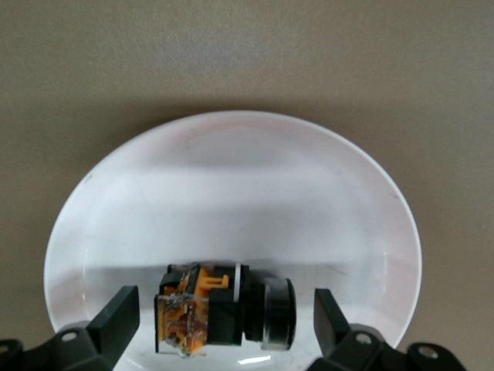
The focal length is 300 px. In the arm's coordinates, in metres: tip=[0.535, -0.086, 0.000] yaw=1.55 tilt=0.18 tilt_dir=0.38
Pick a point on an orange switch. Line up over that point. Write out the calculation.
Orange switch: pixel (219, 309)
Going straight down, the gripper lands at: (229, 295)
Gap right in the image ≈ -0.004 m
Gap up in the image ≈ 0.011 m, after correcting for the viewing angle (in raw pixels, the point is below the landing spot)
Image right, in the arm's axes = (cos(yaw), sin(yaw)) = (cos(1.55), sin(1.55)) = (0.021, 1.000)
Image up, in the arm's axes = (-sin(yaw), cos(yaw)) = (-1.000, 0.021)
Move = gap right × image right + gap up × image up = -0.004 × (0.021, 1.000) + 0.011 × (-1.000, 0.021) = (-0.011, -0.004) m
New position = tip + move = (0.535, -0.086) + (-0.011, -0.004) = (0.524, -0.090) m
Length of the move = √((-0.011)² + (-0.004)²) = 0.012 m
Lined up to begin with (within 0.02 m)? 0.012 < 0.02, so yes
